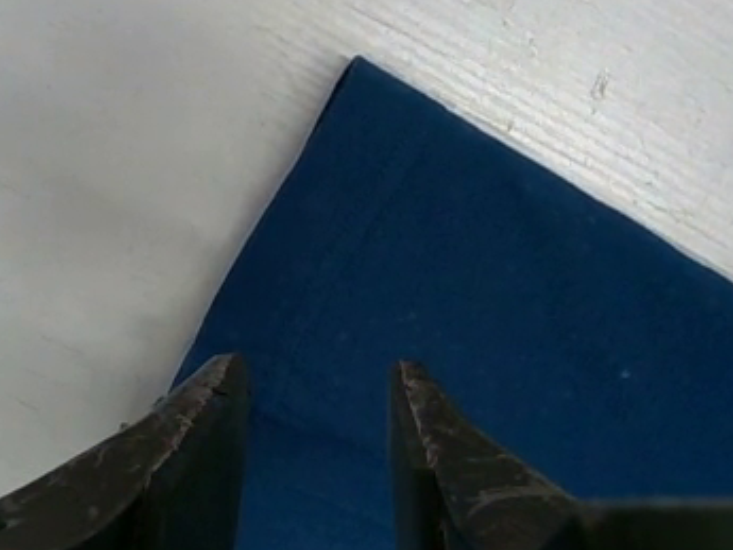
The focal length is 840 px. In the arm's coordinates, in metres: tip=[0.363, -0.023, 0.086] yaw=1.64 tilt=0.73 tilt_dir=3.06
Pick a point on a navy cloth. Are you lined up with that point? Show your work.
Navy cloth: pixel (600, 351)
Where the gripper would land, going straight down: (290, 304)
Gap right in the image ≈ 0.084 m
Gap up in the image ≈ -0.015 m
Image right, in the arm's axes = (cos(yaw), sin(yaw)) = (cos(1.64), sin(1.64)) = (-0.069, 0.998)
Image up, in the arm's axes = (-sin(yaw), cos(yaw)) = (-0.998, -0.069)
Move = gap right × image right + gap up × image up = 0.084 × (-0.069, 0.998) + (-0.015) × (-0.998, -0.069) = (0.009, 0.085) m
Goal = tip + move = (0.363, -0.023) + (0.009, 0.085) = (0.372, 0.062) m
Length of the move = √(0.009² + 0.085²) = 0.085 m
Lined up (within 0.02 m)? 0.085 ≥ 0.02, so no
